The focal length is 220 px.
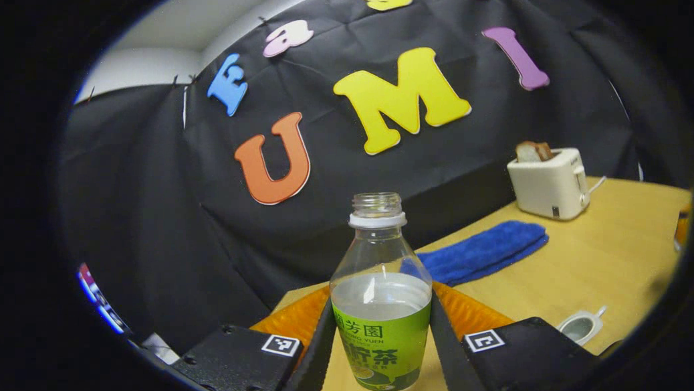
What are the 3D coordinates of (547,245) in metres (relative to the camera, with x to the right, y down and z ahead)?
(0.401, 0.118, 0.280)

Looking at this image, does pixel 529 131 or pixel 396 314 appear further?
pixel 529 131

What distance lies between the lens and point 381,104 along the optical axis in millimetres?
544

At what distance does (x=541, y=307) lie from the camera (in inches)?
6.50

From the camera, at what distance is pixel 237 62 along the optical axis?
0.653 metres

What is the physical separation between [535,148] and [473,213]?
29.0 cm

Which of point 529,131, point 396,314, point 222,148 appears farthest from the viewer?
point 222,148

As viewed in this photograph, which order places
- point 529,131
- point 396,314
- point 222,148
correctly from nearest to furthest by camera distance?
point 396,314, point 529,131, point 222,148

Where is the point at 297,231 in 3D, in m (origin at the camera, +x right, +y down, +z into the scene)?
(-0.158, 0.125, 0.649)

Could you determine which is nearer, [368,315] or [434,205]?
[368,315]

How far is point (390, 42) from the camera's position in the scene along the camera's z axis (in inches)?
20.07

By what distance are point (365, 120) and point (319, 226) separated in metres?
0.371

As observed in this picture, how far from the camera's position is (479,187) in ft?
1.762

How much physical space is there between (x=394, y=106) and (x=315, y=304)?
1.891 feet

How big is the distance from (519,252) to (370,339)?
0.385m

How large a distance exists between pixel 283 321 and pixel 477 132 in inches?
25.44

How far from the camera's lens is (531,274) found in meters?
0.245

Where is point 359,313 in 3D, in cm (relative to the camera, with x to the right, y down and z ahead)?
(0.4, 6.6, 9.1)

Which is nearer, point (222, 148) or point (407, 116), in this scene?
point (407, 116)

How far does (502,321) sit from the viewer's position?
62mm

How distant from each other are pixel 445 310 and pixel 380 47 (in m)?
0.740

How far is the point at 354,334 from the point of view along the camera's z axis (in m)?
0.095

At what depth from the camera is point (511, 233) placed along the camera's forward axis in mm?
346
